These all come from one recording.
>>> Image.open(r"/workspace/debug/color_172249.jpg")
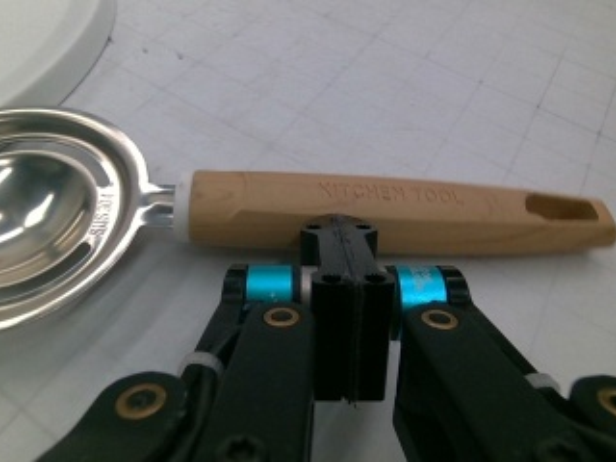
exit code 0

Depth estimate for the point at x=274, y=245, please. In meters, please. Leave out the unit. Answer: 0.100
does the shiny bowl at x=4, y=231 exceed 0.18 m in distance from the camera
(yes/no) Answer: No
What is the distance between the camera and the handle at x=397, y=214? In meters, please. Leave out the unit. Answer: 0.110
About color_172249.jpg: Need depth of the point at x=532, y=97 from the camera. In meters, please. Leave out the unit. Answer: 0.169
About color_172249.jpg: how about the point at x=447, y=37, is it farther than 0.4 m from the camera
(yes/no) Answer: No
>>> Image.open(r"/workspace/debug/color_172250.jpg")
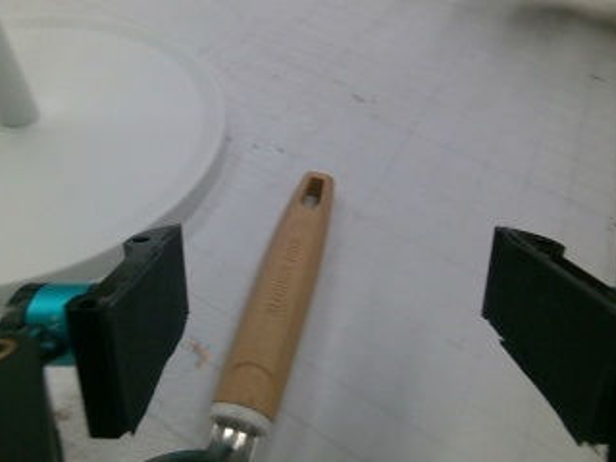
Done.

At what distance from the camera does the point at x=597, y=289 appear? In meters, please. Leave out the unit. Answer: 0.070
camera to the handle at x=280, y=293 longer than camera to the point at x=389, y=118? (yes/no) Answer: No
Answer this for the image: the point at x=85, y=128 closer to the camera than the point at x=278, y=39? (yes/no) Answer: Yes
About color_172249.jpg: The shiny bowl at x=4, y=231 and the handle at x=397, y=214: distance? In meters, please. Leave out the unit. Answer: 0.103
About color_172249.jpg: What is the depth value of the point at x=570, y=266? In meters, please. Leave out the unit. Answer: 0.127
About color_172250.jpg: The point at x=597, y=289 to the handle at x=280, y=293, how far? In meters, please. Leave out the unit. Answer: 0.105
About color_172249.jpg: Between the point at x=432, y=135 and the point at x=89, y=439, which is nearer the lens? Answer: point at x=89, y=439
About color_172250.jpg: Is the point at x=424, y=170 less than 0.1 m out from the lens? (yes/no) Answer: No
